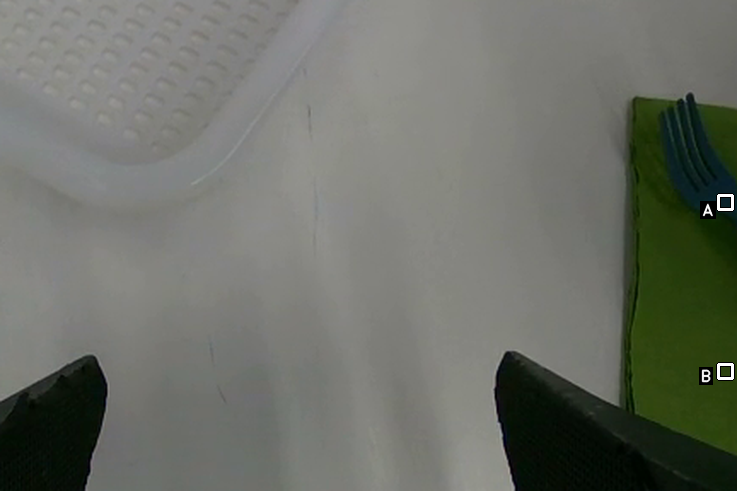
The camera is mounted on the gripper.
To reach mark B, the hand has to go right.
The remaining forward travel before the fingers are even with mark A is 0.114 metres.
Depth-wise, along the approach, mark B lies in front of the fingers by 0.058 metres.
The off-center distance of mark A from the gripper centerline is 0.176 metres right.
